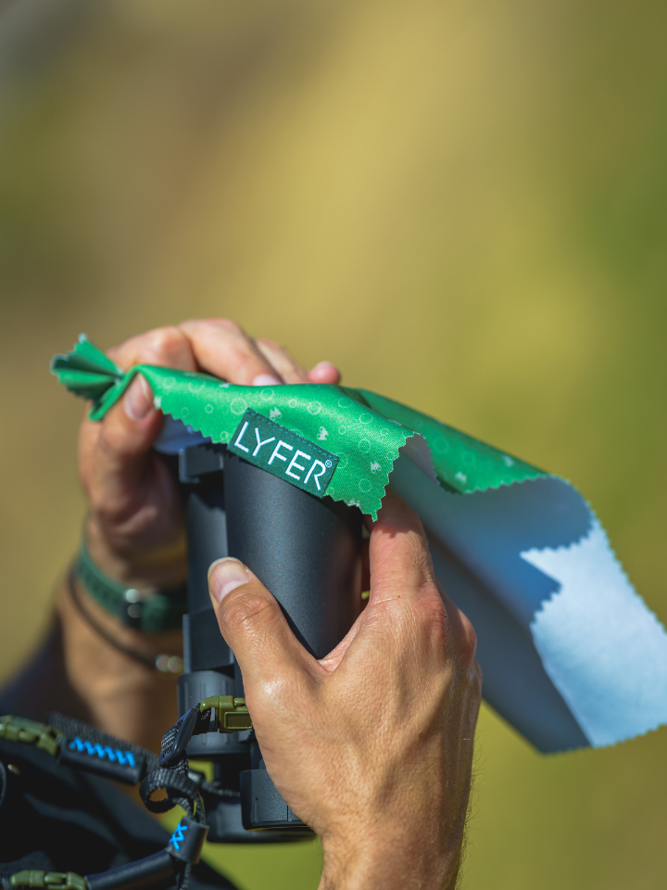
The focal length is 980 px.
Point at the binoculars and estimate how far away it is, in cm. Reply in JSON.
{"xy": [303, 593], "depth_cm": 31.5}
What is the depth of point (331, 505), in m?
0.325
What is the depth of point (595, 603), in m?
0.365
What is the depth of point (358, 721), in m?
0.290
